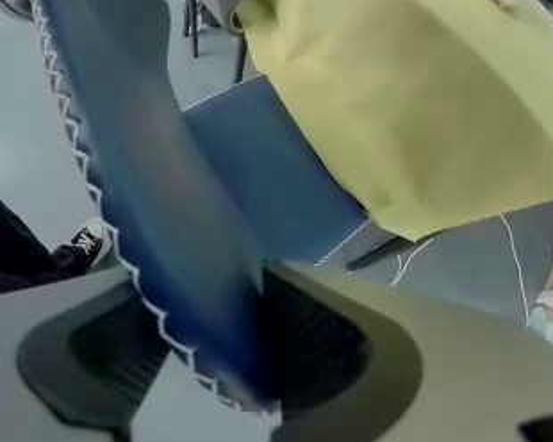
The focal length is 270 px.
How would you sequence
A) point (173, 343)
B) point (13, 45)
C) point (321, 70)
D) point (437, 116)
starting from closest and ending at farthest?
point (173, 343) < point (437, 116) < point (321, 70) < point (13, 45)

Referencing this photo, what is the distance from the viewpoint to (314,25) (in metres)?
0.40

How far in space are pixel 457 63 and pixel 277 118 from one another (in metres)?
0.34

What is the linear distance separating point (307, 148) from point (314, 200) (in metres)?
0.10

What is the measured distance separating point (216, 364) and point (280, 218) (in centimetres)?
40.3

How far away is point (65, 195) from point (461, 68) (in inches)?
44.16

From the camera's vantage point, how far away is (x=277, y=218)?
483 mm

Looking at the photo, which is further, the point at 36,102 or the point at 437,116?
the point at 36,102

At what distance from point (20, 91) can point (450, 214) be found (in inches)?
61.54

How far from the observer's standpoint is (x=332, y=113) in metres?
0.50

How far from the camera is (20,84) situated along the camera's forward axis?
0.77 meters

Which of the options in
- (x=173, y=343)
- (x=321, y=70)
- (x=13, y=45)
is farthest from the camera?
(x=13, y=45)

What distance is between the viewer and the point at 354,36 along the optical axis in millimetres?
372

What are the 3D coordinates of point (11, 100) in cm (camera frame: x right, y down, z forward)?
(-116.8, -44.6, 75.1)

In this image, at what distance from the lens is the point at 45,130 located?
78.7 centimetres

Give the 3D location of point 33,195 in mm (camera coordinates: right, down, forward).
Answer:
(-870, -31, 746)

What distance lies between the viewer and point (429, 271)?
1063mm

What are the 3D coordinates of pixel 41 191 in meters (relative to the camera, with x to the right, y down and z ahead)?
(-0.838, -0.049, 0.759)

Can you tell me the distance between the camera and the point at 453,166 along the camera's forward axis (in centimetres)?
40.4

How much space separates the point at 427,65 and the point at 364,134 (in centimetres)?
17.7

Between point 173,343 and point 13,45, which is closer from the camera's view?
point 173,343

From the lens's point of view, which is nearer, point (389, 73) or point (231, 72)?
point (389, 73)

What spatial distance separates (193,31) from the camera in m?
0.87
